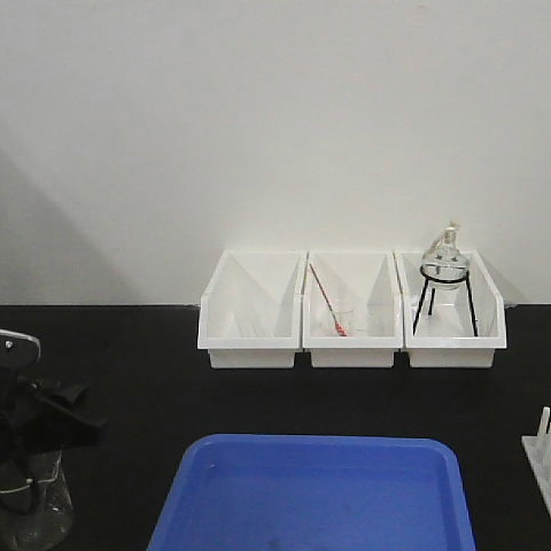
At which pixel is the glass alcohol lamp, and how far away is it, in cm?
(443, 263), 93.7 cm
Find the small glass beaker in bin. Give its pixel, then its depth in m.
(343, 318), 1.015 m
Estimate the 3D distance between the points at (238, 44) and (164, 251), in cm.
39.0
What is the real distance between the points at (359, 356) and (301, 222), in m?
0.281
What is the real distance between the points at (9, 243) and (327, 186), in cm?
59.2
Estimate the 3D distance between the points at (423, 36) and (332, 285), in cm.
45.5
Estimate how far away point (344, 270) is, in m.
1.046
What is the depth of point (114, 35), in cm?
89.4
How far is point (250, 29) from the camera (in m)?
0.892
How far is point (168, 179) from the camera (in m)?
0.988
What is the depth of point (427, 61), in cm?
90.8
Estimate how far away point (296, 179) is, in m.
0.990
